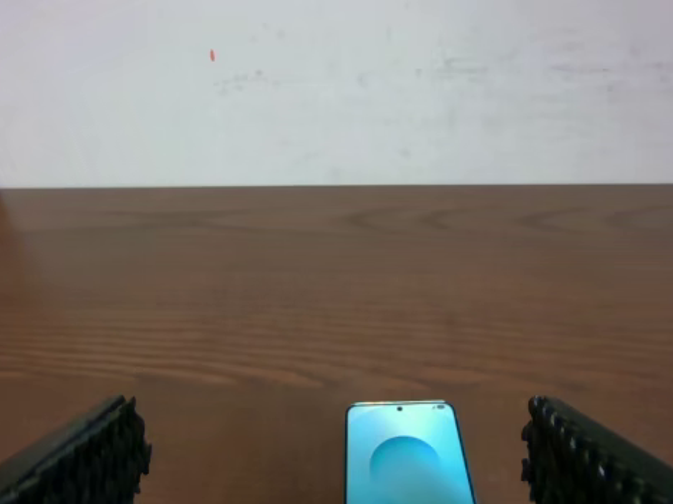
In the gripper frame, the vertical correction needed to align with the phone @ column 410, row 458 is 146 millimeters down.
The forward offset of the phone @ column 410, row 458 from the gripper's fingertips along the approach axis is 116 millimeters.
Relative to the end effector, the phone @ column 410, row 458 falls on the right.
